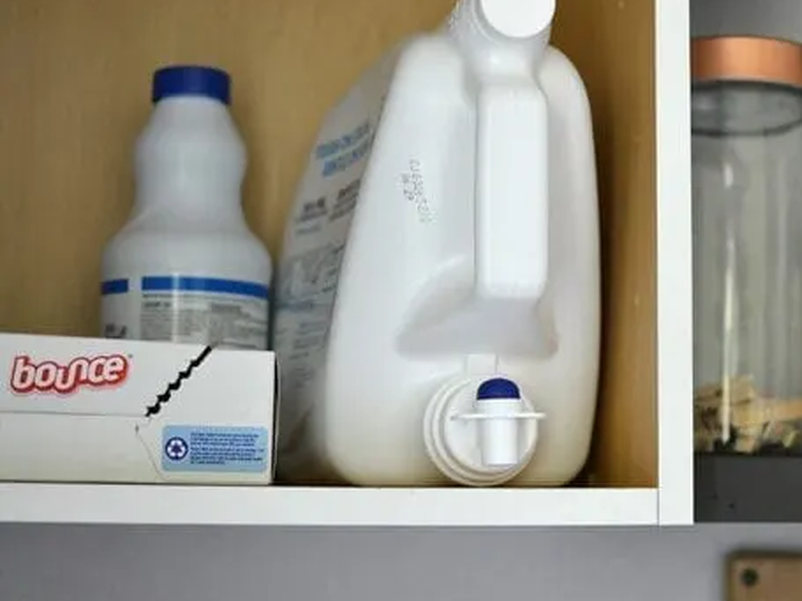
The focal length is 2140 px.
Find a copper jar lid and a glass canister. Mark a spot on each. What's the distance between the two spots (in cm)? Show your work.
Copper jar lid: at (758, 62), depth ≈ 140.1 cm
Glass canister: at (758, 245), depth ≈ 144.3 cm
Gap across the image ≈ 11.9 cm
Depth gap = 144.3 - 140.1 = 4.2 cm
Straight-line distance = sqrt(gap across the image^2 + depth gap^2) = sqrt(11.9^2 + 4.2^2) = 12.6 cm
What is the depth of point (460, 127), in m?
1.310
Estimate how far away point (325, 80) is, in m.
1.539
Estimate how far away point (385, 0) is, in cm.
155.6
